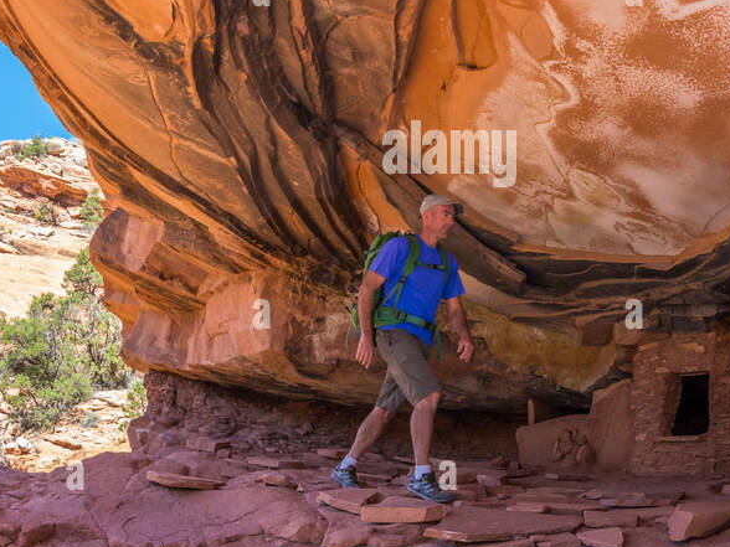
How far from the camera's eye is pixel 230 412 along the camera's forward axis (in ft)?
30.1

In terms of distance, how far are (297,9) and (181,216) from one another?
256 cm

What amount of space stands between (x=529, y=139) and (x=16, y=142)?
25.1 metres

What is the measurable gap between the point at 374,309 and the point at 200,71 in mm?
1523

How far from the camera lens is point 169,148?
20.3 ft

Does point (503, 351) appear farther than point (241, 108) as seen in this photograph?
Yes

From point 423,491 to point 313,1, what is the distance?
7.85ft

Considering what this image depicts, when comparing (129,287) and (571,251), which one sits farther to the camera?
(129,287)

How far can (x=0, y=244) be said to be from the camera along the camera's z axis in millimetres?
22821

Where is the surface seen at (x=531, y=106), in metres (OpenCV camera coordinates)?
(0.89, -0.90, 5.51)

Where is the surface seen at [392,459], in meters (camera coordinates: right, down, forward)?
(0.19, 1.22, 6.97)

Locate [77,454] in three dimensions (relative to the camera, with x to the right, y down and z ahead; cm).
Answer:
(-383, 242, 1462)

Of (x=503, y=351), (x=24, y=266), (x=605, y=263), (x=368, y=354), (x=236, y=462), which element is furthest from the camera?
(x=24, y=266)

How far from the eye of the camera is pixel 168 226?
24.8ft

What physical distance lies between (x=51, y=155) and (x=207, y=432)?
2075cm

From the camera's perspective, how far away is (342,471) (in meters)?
4.79

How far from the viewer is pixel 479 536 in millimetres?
3879

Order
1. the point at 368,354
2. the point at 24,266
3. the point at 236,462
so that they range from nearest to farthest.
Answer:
the point at 368,354
the point at 236,462
the point at 24,266

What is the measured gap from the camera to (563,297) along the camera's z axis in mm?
7119

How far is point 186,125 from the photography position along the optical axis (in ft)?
19.1

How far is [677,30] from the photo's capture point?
15.8 feet

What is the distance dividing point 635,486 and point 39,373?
46.8ft

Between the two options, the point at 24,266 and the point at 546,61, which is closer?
the point at 546,61
